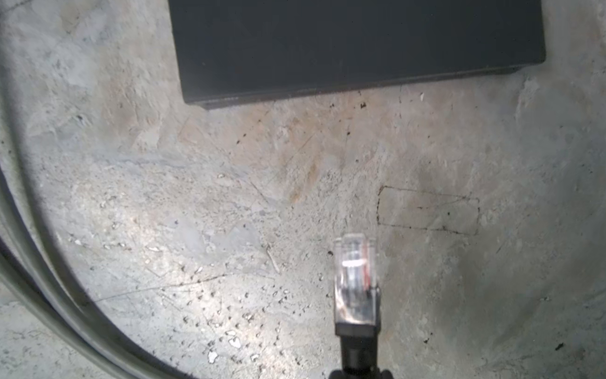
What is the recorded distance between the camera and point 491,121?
153mm

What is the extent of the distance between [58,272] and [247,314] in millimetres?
89

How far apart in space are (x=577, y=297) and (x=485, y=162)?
0.09 metres

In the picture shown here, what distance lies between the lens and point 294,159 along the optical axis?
0.530 feet

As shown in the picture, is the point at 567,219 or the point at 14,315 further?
the point at 14,315

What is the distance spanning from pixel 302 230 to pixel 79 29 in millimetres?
135

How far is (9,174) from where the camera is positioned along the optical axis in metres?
0.17

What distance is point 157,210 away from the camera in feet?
0.55

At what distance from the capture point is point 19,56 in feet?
0.57

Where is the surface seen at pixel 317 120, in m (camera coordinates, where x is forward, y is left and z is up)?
(0.161, -0.009, 0.032)

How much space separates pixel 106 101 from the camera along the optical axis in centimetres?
17.0

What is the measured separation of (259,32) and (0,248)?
151mm

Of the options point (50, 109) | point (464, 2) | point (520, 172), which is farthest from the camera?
point (50, 109)

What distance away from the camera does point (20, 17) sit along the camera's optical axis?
173 mm

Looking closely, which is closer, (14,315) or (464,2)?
(464,2)

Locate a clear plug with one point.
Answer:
(354, 280)

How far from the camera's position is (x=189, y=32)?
14.1 centimetres

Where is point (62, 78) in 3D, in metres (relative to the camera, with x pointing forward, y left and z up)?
(0.171, 0.108, 0.047)
